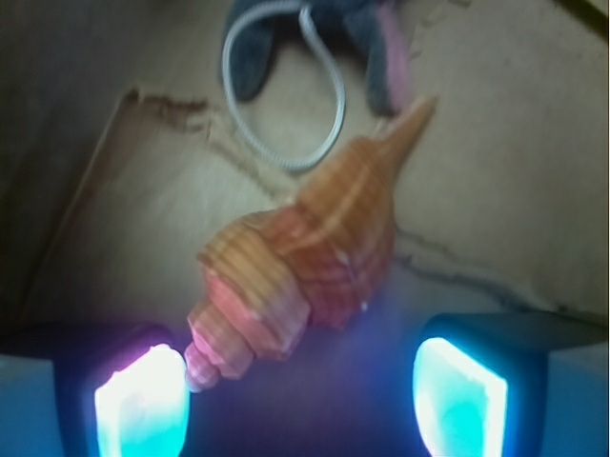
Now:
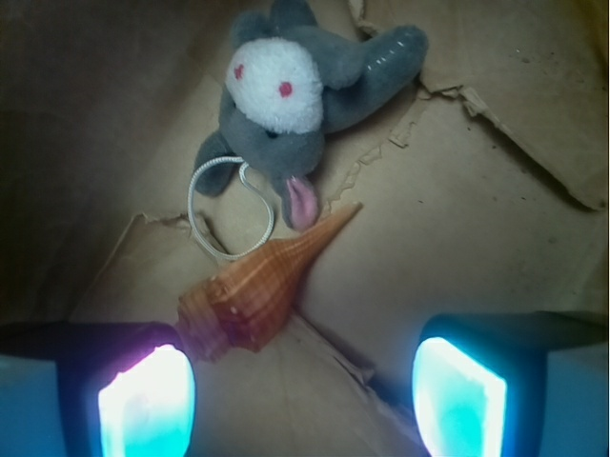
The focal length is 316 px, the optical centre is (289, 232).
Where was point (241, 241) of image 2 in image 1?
[300, 148]
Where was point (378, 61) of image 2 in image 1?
out of view
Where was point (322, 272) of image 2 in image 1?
[430, 169]
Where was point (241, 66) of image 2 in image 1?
out of view
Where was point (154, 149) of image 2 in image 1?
[156, 47]
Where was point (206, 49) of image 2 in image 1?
out of view
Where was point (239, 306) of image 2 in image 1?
moved
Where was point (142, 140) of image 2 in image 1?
[138, 37]
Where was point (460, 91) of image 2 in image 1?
out of view
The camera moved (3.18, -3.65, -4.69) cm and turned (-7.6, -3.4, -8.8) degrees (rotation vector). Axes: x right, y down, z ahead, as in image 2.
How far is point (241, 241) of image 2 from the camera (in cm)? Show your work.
In image 1: (300, 148)
Lens distortion: small
Corrected for the turn = (300, 148) rotated by (7.6, 3.4, 8.8) degrees = (336, 105)
Parallax in y = 105 - 241 = -136 px
Pixels from centre = 105 - 232 = -127 px
Depth = (focal length * move down - pixels from centre * move ahead) / parallax = (316 * (-3.65) - (-127) * (-4.69)) / (-136) = (-1153.4 - 595.63) / (-136) = -1749.03 / (-136) = 12.9 cm
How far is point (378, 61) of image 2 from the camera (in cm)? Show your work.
In image 1: out of view, so can't triangulate
Estimated depth ≈ 9.0 cm
